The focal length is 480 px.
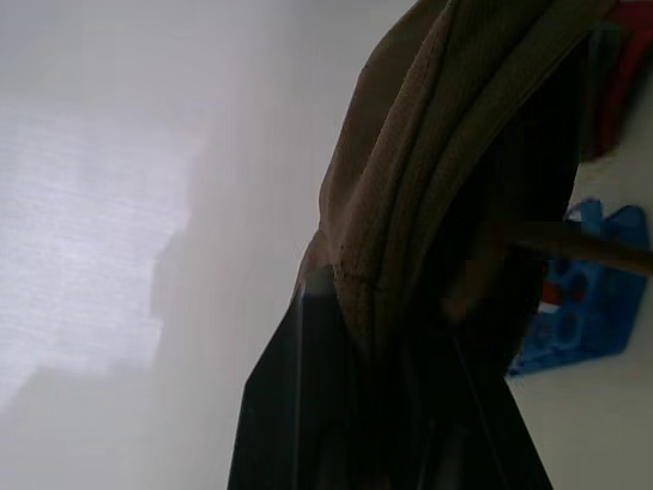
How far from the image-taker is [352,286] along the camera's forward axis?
71 mm

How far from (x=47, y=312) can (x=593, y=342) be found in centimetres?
60.1

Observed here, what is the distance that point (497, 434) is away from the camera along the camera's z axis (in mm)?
62

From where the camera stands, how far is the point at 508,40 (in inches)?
3.01

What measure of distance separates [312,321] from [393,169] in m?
0.026

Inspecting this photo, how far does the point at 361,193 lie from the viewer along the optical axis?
0.250 ft

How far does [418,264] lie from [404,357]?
14 mm

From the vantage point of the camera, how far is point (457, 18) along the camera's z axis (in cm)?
7.7

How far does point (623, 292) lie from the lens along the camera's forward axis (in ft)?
1.302

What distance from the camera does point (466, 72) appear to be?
0.074 metres

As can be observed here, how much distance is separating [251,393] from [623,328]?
16.50 inches

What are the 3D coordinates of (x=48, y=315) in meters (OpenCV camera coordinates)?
(-0.348, 0.089, 0.576)

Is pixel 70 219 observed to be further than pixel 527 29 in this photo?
Yes

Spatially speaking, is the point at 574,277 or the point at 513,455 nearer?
the point at 513,455

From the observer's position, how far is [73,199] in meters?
0.586

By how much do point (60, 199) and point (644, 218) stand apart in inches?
24.78

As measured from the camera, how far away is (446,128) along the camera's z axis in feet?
0.238

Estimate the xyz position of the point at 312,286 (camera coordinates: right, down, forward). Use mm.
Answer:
(-2, 7, 76)

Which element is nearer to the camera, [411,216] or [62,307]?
[411,216]

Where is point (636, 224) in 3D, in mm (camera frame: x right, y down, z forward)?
(258, -17, 397)

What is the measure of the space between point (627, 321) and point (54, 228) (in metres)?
0.624
